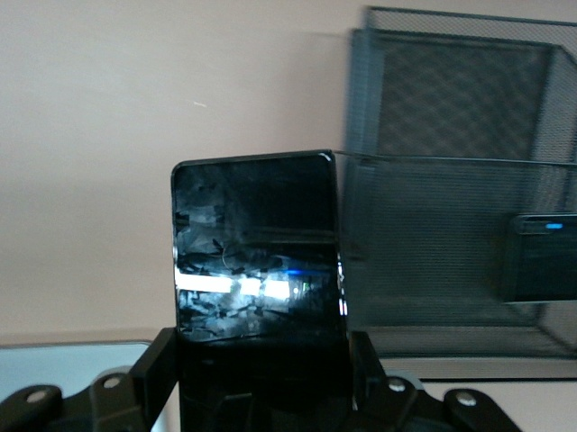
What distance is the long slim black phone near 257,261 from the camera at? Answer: 15.1 centimetres.
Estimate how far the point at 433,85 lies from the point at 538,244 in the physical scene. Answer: 21.1 centimetres.
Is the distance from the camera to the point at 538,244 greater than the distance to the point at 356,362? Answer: Yes.
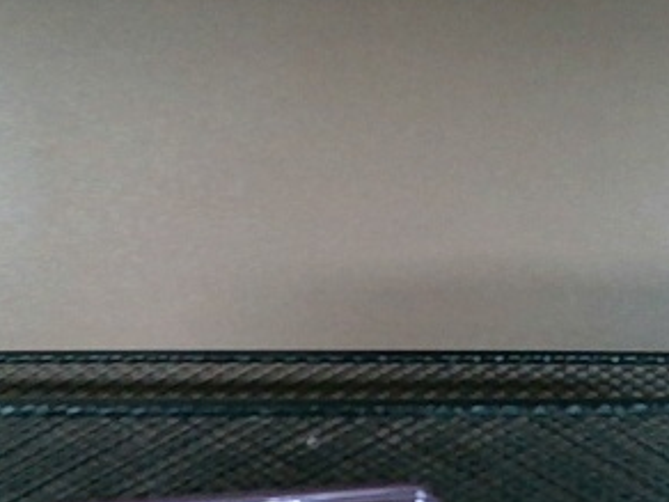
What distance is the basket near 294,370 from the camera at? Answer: 23.0 centimetres.
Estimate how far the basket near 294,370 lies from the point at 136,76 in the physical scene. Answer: 8.5 centimetres.
